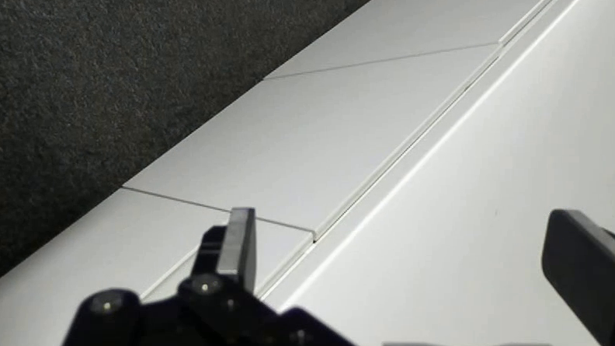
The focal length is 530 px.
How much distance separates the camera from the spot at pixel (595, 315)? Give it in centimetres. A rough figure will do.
14
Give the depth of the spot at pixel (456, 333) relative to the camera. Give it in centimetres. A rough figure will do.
69
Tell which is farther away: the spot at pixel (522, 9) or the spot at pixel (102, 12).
spot at pixel (102, 12)
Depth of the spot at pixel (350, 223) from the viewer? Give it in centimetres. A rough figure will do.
59
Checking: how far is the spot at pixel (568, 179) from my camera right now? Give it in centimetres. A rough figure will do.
84
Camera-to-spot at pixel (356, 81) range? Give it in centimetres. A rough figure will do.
101
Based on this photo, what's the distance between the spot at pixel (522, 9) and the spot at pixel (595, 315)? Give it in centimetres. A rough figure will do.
87
